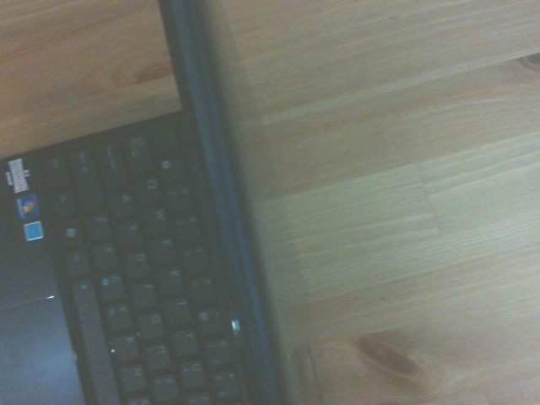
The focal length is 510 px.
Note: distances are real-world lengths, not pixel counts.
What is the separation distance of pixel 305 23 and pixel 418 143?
0.10m

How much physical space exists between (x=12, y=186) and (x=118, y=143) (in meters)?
0.07

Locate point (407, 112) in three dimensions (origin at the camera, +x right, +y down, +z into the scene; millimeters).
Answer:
(87, -59, 316)

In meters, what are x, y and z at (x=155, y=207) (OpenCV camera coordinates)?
(-0.067, 0.000, 0.307)

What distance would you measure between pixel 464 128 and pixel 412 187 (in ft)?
0.16

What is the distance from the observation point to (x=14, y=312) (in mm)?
316

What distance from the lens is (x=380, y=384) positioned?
1.009ft

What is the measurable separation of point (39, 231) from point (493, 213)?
10.90 inches

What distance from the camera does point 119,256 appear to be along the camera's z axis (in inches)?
11.99

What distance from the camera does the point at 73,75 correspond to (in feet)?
1.07

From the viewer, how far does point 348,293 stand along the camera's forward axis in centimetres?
31.2

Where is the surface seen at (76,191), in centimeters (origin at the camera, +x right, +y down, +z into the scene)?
(-11.7, -1.1, 31.5)

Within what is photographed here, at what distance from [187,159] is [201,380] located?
132 millimetres

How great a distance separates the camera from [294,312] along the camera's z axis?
313 millimetres

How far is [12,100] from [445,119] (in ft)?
0.89

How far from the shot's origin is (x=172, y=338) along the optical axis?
0.30 metres

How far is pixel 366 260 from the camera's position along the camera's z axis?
1.026ft

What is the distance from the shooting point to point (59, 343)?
312 millimetres
